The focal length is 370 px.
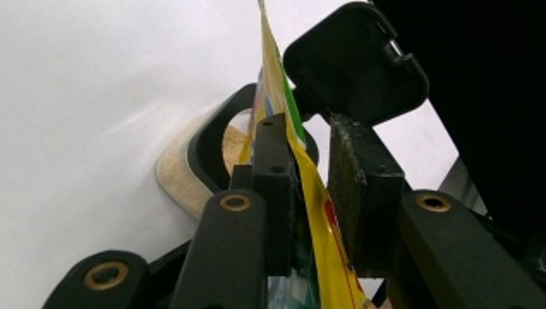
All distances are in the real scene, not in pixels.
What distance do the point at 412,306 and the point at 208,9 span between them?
0.31 meters

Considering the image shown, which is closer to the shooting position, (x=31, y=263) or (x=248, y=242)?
(x=248, y=242)

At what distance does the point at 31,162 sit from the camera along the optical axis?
231 millimetres

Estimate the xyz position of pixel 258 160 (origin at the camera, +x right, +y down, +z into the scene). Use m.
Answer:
(-0.003, 0.001, 0.087)

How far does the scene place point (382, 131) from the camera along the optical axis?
1.390 feet

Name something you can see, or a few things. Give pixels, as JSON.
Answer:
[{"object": "foil", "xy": [313, 236]}]

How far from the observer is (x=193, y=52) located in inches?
12.12

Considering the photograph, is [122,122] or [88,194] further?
[122,122]

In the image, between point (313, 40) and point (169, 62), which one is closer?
point (313, 40)

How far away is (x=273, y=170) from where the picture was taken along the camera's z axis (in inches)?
3.30

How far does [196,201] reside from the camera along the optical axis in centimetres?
27.0

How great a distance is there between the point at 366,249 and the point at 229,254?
0.118 feet

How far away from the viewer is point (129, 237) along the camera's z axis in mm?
255

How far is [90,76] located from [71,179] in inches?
2.88

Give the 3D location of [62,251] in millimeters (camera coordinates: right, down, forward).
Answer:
(-130, 60, 232)

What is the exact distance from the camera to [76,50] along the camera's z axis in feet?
0.84

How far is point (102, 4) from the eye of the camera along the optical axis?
0.27 metres

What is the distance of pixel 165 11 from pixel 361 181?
27.5 centimetres
